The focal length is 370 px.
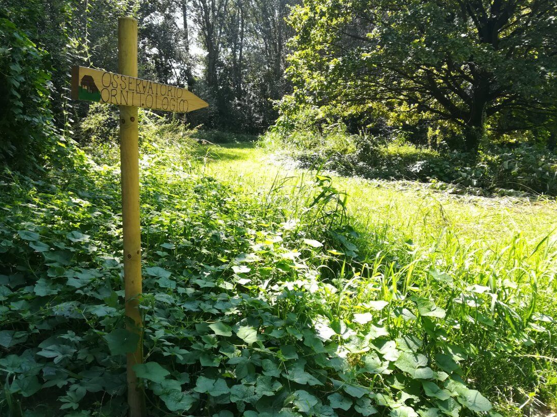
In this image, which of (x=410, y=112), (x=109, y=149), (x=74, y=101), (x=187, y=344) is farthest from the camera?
(x=410, y=112)

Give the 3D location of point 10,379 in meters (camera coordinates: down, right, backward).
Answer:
(0.80, -1.26, -1.77)

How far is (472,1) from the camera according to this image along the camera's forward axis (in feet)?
32.9

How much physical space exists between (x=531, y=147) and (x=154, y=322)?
30.4ft

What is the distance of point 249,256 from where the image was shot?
272 centimetres

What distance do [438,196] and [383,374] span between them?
4.65m

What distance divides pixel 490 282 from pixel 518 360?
1.59ft

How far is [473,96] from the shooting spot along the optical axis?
10860 mm

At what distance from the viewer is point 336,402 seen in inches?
70.9

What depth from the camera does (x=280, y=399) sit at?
5.79 ft

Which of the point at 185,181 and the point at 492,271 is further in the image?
the point at 185,181

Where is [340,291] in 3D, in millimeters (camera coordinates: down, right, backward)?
(560, 421, -2530)

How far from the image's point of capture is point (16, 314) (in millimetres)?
1990

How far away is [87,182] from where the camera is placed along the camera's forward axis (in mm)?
4073

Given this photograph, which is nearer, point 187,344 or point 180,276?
point 187,344

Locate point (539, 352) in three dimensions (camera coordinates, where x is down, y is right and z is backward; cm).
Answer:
(92, 167, -239)

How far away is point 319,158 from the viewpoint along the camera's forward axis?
32.3ft

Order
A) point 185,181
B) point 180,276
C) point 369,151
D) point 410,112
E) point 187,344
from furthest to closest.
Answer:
1. point 410,112
2. point 369,151
3. point 185,181
4. point 180,276
5. point 187,344

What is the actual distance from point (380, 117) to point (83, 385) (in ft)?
52.2

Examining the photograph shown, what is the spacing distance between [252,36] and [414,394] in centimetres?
2774

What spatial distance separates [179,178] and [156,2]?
61.5ft

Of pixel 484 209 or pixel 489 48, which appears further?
pixel 489 48

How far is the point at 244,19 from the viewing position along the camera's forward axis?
25.4m
